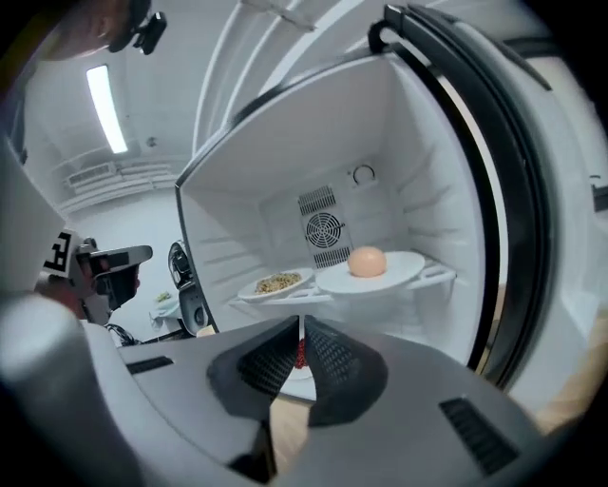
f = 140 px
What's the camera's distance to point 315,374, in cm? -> Around 8.3 cm.
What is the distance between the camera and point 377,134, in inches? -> I'd say 7.7 in.
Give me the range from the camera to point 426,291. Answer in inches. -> Somewhere near 7.8 in.
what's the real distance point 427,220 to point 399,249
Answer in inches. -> Estimated: 5.0 in.
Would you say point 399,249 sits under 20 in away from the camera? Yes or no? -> yes
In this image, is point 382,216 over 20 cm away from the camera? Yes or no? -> yes
